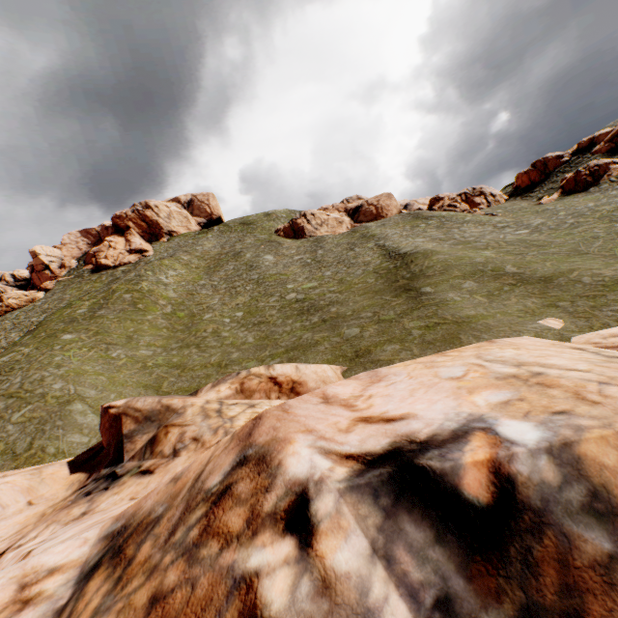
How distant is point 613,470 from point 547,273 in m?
21.6

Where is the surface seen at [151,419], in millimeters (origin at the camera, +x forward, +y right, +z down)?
(12453, -6363, 4456)

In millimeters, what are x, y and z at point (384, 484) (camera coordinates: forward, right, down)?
(2418, 593, 1371)

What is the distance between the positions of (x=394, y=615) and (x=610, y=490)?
178cm

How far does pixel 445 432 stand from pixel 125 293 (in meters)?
40.3

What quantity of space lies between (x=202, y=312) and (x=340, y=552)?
33517 millimetres

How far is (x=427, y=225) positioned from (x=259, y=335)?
30.2 m

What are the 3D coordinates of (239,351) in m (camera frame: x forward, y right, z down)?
(23.70, -5.30, 3.30)

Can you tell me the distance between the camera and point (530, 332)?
14.2 meters

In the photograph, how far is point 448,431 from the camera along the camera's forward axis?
293 cm

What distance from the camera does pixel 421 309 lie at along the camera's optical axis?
19.7 meters

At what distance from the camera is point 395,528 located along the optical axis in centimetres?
228

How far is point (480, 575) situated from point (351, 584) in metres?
0.89

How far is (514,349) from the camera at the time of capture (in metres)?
5.27

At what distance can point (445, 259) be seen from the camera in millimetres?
25812

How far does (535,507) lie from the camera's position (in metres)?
2.24

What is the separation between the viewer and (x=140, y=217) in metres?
72.5

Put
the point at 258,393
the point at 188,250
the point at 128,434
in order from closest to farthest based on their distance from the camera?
the point at 128,434
the point at 258,393
the point at 188,250

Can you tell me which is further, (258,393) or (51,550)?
(258,393)

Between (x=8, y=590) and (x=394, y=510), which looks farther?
(x=8, y=590)

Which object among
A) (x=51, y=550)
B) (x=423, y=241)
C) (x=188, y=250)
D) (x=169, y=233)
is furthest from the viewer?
(x=169, y=233)

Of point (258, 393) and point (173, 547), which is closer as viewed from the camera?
point (173, 547)

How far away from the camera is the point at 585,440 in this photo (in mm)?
2408
